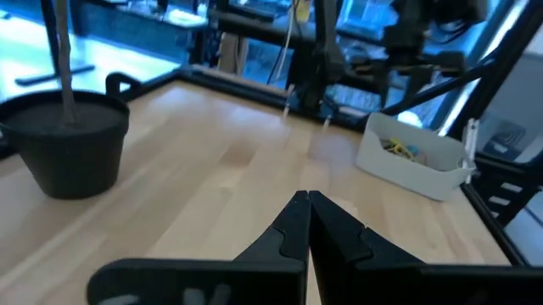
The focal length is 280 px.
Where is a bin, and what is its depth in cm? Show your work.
Location: (416, 165)
Endpoints: (361, 140), (469, 178)
Apparent size = √((469 - 361)² + (178 - 140)²) = 114 px
Physical size ≈ 19.3 cm
Depth = focal length × physical size / apparent size = 280 × 19.3 / 114 = 47.4 cm
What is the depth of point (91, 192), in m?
0.324
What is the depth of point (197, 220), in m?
0.338
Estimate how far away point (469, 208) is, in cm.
50.8
